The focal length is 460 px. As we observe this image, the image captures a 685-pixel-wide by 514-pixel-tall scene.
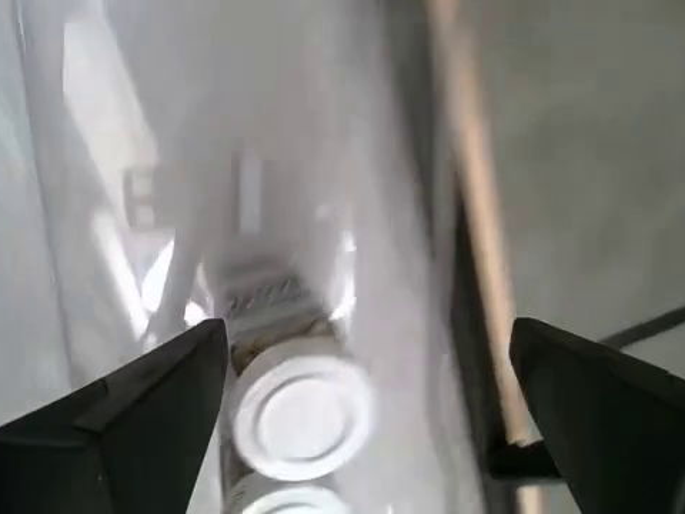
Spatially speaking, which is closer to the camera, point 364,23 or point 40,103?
point 40,103

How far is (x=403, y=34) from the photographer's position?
23.2 centimetres

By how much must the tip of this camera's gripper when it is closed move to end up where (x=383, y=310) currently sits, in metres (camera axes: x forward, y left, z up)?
(0.157, -0.016, -0.012)

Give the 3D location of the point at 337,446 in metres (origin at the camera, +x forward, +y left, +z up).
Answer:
(0.148, 0.002, -0.060)

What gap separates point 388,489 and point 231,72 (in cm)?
26.5

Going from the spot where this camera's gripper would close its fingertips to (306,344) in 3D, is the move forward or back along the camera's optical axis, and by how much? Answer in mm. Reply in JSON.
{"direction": "forward", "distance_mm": 33}

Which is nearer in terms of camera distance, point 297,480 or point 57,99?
point 297,480

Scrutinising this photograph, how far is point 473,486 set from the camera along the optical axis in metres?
0.320

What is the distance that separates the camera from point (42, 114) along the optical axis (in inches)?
7.71

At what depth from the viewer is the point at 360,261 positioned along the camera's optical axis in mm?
255

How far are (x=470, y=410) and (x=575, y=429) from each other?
22.7 centimetres

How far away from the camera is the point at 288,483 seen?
148mm

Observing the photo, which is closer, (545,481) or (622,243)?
(545,481)

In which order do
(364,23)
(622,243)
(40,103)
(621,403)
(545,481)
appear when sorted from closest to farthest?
(621,403) < (40,103) < (364,23) < (545,481) < (622,243)

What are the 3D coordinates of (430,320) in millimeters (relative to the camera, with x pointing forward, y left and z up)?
(278, -52, -38)

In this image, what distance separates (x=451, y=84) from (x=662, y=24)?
4.310ft

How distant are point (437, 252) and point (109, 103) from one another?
0.181 meters

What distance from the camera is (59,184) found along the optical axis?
0.669 feet

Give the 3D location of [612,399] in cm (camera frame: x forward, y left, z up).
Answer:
(7.5, -4.3, -2.3)

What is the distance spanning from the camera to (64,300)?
217mm

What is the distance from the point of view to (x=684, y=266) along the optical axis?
4.666 feet

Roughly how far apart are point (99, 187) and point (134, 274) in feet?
0.144

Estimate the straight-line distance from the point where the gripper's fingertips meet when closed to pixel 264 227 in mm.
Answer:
139

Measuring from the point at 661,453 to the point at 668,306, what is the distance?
1682mm

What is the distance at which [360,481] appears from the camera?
293mm

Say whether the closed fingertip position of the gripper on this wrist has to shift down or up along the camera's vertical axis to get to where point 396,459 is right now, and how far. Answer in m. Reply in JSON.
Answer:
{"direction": "down", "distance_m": 0.110}

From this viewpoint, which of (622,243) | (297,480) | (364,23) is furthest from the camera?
(622,243)
